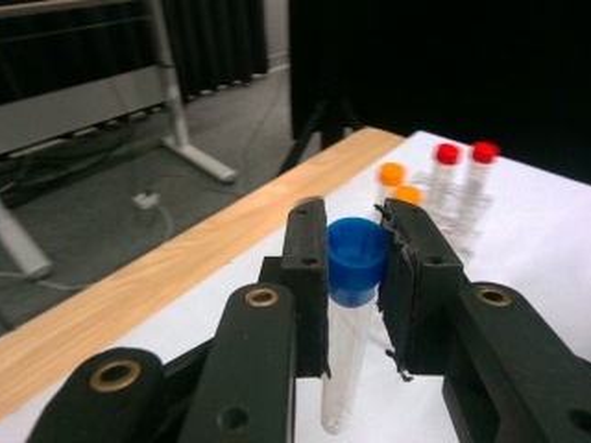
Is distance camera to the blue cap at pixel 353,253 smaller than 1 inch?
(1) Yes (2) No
2
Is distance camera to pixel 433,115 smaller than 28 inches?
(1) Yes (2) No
2
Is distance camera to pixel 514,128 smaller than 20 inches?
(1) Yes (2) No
2
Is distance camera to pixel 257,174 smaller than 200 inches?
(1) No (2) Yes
2
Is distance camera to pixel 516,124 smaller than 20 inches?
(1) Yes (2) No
2
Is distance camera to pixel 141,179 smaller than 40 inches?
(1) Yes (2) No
2
